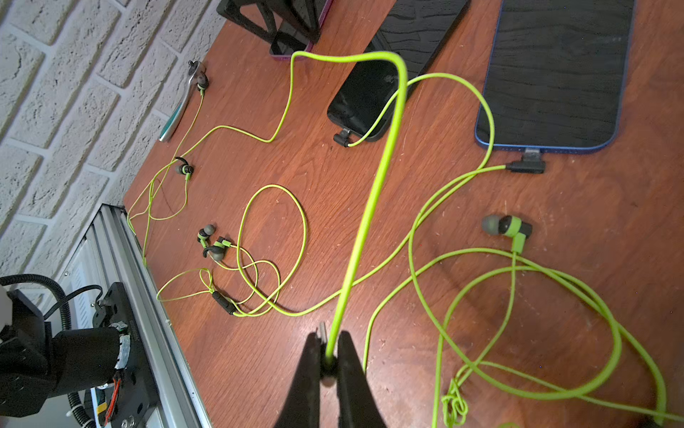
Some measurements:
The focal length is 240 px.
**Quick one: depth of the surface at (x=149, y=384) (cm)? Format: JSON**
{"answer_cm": 26.2}

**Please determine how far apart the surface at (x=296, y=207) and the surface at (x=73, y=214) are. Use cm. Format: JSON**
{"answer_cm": 50.9}

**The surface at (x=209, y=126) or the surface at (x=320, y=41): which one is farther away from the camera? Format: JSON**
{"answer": "surface at (x=209, y=126)"}

